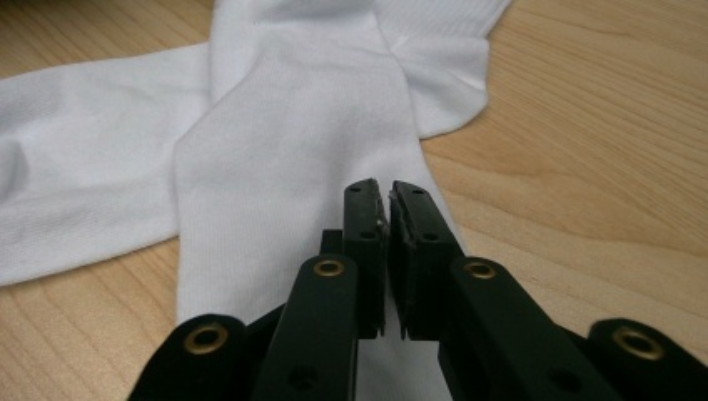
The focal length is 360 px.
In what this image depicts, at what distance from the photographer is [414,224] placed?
3.10 inches

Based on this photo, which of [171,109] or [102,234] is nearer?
[102,234]

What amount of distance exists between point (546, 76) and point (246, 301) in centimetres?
14.8

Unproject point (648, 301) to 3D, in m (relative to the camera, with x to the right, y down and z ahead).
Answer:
(0.086, 0.030, 0.105)

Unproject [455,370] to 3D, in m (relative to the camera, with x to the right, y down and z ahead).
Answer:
(0.020, 0.033, 0.070)

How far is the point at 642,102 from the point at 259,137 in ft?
0.501

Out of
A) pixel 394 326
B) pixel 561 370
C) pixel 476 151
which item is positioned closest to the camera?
pixel 561 370

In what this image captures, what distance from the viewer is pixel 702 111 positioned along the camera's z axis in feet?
0.476

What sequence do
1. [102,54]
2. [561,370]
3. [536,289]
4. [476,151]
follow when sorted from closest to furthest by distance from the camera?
[561,370]
[536,289]
[476,151]
[102,54]

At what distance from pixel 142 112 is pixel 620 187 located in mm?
175

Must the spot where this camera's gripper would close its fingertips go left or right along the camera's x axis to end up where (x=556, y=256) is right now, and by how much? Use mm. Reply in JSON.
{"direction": "right", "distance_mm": 54}

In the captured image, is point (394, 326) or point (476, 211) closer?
point (394, 326)

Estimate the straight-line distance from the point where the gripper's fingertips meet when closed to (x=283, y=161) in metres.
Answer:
0.040

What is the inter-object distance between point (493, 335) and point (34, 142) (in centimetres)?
15.9

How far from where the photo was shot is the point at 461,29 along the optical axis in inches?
6.33

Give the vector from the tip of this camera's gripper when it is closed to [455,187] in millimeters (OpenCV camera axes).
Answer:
(26, -11, 11)

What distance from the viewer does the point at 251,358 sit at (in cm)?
6.0

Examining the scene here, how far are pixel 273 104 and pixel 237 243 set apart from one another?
0.054 meters

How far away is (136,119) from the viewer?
0.135m

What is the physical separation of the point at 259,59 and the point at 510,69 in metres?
0.105

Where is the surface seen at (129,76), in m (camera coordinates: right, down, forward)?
(-0.091, -0.050, 0.147)

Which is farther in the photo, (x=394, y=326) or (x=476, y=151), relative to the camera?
(x=476, y=151)

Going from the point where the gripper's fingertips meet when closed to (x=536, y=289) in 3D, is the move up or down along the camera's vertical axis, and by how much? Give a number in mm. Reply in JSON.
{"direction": "down", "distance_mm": 20}

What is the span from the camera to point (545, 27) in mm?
170

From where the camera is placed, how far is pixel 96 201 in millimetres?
117

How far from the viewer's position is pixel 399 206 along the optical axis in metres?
0.090

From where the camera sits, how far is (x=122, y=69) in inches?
5.84
